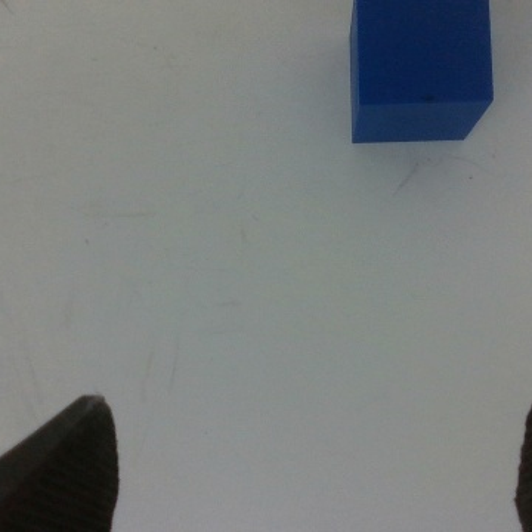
> Looking down from my wrist, is the blue cube near (423, 67) off to my left?
A) Yes
B) No
B)
> How far ahead of your fingertips is the blue cube near (423, 67), counting only the way the gripper faces?
A) 0.245 metres
B) 0.159 metres
C) 0.104 metres
B)
